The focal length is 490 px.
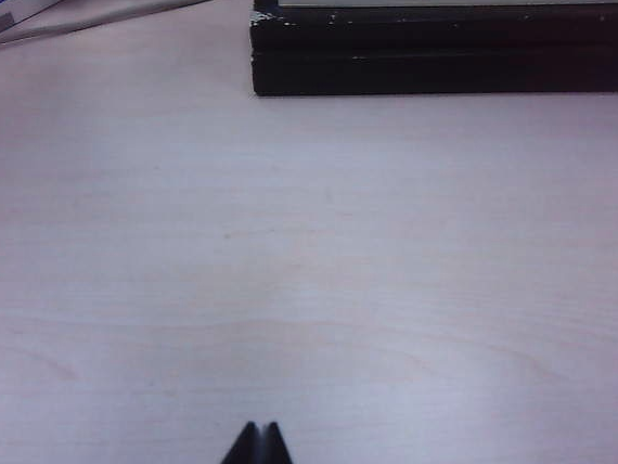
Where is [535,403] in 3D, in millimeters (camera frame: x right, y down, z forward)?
(88, 67, 193)

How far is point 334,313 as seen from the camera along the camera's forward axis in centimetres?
22.5

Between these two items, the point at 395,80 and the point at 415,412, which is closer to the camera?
the point at 415,412

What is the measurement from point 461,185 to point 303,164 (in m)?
0.094

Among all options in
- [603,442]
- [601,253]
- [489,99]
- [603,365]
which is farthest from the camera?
[489,99]

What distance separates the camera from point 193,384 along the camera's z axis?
0.663 feet

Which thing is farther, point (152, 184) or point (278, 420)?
point (152, 184)

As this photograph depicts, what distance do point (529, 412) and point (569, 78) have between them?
0.820ft

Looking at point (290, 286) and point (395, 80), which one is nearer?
point (290, 286)

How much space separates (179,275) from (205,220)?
0.131ft

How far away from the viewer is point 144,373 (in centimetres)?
20.6

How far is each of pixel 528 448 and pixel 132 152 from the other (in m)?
0.270

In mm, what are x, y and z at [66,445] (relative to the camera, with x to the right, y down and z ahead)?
(-92, 81, 186)

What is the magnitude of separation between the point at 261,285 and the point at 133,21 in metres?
0.343

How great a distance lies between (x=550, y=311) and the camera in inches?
8.76

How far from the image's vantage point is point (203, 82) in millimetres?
377

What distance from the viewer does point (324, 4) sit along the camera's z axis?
34.6 cm

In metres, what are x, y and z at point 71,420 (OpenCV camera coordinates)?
(-0.093, 0.074, 0.193)

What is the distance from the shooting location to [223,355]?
8.33 inches

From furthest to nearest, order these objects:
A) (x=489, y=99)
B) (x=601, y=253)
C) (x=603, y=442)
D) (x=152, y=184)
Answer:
1. (x=489, y=99)
2. (x=152, y=184)
3. (x=601, y=253)
4. (x=603, y=442)

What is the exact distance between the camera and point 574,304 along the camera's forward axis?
225 millimetres

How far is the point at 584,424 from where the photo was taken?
18.7cm

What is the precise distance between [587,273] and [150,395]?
0.206 meters
